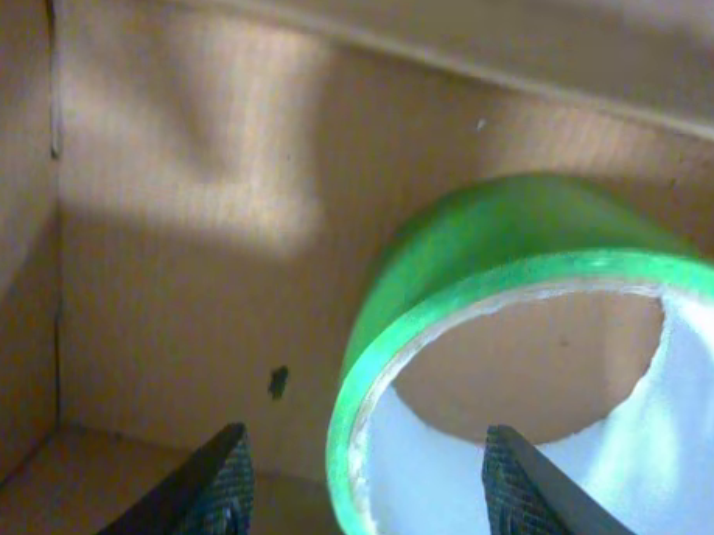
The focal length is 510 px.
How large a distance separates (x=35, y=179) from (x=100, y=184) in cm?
1.4

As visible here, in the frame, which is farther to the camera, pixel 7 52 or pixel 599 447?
pixel 599 447

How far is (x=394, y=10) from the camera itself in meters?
0.11

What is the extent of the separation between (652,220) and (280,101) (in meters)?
0.09

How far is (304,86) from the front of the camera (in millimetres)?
116

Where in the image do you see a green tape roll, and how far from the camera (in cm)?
(579,265), 7.6 cm

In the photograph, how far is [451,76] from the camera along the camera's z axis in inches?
4.38

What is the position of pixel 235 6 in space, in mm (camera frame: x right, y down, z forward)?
(-27, -57, 111)

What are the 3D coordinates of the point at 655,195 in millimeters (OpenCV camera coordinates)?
(71, -17, 117)

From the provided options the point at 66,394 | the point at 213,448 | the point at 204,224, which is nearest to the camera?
the point at 213,448

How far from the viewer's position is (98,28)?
0.377 ft

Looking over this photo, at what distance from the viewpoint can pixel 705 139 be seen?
111mm

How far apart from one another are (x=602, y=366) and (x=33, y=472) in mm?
164

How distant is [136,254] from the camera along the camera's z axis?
13.7cm

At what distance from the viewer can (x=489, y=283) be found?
8.0cm

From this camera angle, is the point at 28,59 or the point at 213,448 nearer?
the point at 213,448

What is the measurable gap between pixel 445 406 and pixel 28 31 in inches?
5.45

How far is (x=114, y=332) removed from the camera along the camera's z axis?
0.485ft
